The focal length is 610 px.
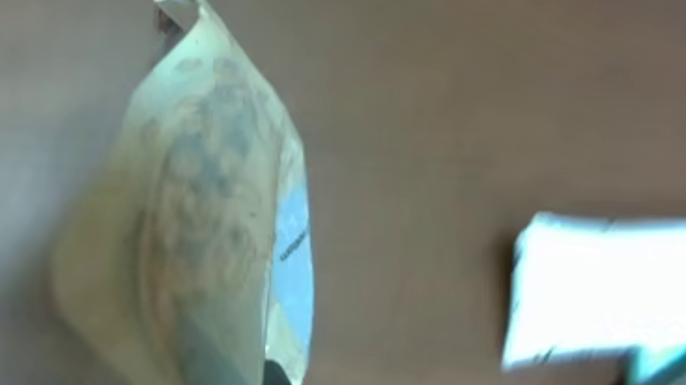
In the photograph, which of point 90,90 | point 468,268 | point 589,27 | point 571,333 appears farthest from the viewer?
point 589,27

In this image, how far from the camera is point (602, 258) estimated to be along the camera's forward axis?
342 mm

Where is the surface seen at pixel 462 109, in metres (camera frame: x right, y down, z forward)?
(0.067, -0.049, 0.367)

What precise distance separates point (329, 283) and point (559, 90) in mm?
197

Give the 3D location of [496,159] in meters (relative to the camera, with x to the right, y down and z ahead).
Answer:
(0.087, -0.019, 0.372)

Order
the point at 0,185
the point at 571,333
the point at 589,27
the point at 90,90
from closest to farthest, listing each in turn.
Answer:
the point at 0,185 < the point at 90,90 < the point at 571,333 < the point at 589,27

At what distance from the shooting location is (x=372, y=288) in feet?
1.065

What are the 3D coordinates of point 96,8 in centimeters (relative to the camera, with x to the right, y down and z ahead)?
(-12.1, -9.1, 28.1)

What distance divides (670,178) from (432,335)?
0.204 m

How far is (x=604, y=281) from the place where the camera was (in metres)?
0.344

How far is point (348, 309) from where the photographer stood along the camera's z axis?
317 millimetres

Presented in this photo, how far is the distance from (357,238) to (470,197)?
0.075 m

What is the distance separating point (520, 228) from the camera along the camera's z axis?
1.218ft

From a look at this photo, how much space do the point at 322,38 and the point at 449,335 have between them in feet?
0.573

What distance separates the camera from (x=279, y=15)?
1.065 ft

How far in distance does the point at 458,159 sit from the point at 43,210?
0.226 meters

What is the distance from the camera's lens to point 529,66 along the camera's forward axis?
39.4 centimetres

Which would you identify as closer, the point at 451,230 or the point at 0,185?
the point at 0,185

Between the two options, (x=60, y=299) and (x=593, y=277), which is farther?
(x=593, y=277)

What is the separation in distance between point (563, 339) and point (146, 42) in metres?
0.256

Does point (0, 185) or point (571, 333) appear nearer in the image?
point (0, 185)

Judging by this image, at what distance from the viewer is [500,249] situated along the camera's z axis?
363 mm

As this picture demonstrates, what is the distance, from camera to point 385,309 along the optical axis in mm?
326
